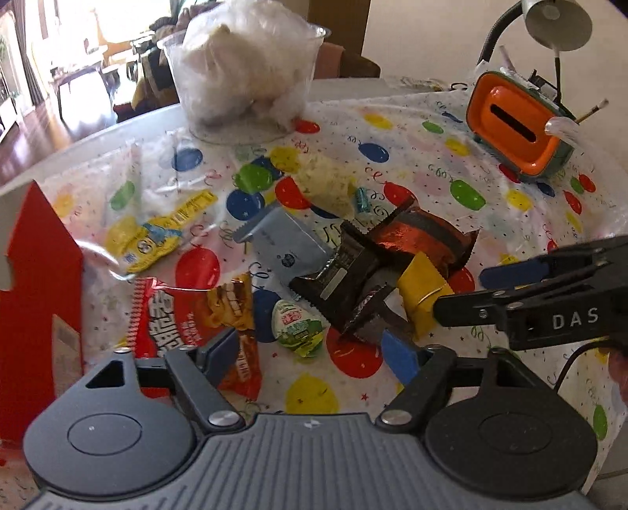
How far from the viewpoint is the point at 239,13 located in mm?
240

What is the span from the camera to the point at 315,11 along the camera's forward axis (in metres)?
1.514

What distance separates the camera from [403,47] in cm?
79.6

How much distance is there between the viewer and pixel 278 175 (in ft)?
1.076

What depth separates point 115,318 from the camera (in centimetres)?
21.0

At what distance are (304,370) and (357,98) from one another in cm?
49.2

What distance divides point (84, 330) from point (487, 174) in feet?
1.796

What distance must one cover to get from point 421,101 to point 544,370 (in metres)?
0.535

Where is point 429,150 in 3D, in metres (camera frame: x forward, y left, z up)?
(0.401, -0.183, 0.171)

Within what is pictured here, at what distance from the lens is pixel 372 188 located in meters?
0.330

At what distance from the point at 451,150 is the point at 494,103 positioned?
0.130 metres

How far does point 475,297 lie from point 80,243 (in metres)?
0.360

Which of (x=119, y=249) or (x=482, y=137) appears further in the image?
(x=482, y=137)

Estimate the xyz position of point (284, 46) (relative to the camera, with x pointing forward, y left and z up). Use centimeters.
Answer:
(28.3, 3.1, 25.9)

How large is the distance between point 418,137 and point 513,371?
17.03 inches

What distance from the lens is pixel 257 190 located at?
0.311 meters

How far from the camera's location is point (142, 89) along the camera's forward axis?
1.418 metres

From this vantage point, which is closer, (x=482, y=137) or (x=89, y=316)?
(x=89, y=316)

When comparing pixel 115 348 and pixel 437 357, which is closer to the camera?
pixel 437 357

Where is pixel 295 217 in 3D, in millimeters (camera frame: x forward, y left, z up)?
(293, 15, 45)

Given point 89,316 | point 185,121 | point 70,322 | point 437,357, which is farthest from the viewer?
point 185,121

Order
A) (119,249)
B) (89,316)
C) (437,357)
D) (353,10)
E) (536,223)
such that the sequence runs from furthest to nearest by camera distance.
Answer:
(353,10), (536,223), (119,249), (89,316), (437,357)

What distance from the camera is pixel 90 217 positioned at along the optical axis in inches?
10.78
